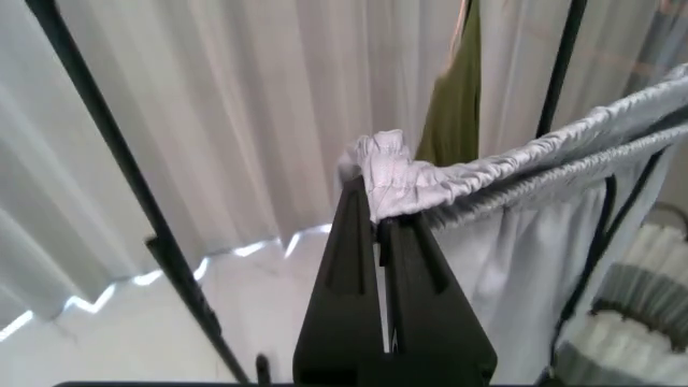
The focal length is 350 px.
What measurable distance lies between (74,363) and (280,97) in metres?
1.151

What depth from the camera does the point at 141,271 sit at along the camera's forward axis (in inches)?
57.28

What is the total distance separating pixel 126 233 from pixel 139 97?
21.42 inches

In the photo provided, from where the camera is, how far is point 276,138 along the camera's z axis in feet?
4.305

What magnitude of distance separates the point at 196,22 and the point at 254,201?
2.225 ft

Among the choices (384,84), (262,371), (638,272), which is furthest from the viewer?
(384,84)

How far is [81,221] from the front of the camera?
127.6 cm

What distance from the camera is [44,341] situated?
4.161ft

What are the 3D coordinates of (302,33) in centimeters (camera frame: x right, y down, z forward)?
(-11.9, -51.5, 113.2)

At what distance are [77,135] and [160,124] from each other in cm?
23.9

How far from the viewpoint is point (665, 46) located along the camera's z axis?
1378 millimetres

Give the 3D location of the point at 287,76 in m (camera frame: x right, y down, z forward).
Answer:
(-0.177, -0.397, 1.197)

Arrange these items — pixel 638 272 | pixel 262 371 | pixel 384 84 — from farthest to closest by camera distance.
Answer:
pixel 384 84, pixel 262 371, pixel 638 272

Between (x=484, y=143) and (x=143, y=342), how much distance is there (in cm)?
158.1

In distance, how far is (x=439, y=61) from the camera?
4.261ft

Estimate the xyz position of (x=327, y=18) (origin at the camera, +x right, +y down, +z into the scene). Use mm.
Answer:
(-39, -559, 1122)

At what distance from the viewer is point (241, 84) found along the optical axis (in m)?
1.172

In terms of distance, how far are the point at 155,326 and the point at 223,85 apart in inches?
35.44

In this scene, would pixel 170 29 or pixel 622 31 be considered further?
pixel 622 31

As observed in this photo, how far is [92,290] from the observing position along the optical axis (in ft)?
4.495

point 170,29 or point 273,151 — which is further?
point 273,151

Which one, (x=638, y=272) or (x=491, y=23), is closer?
(x=638, y=272)

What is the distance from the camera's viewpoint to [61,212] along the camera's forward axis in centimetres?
123.2
